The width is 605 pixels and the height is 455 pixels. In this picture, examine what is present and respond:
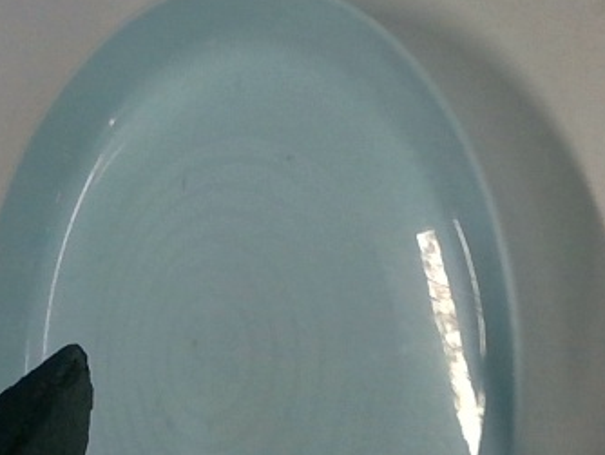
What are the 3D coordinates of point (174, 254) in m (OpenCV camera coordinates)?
(-0.035, 0.008, 0.203)

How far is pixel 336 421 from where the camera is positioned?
0.525 feet

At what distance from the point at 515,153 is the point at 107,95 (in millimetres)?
133

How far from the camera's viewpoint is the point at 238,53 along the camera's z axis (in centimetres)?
19.7

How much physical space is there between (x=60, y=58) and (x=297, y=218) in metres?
0.14

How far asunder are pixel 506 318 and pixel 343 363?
4.0cm

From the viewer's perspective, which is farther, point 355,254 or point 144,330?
point 144,330

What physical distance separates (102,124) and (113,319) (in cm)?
6.1

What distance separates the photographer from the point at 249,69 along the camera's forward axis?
7.64 inches

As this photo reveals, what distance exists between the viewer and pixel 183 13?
20.2 cm

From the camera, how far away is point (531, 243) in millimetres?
139

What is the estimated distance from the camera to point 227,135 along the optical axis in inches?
7.72

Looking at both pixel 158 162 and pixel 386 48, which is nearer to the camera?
pixel 386 48

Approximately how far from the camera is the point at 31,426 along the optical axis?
83mm

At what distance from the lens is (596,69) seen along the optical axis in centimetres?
13.6

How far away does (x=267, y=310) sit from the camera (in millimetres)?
178

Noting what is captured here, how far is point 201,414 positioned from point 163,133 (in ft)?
0.27

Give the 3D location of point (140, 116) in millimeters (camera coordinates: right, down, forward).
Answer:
(-49, -34, 222)

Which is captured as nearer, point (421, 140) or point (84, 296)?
point (421, 140)

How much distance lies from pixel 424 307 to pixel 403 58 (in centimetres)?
5.3

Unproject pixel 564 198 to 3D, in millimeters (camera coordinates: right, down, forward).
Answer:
(50, -6, 136)
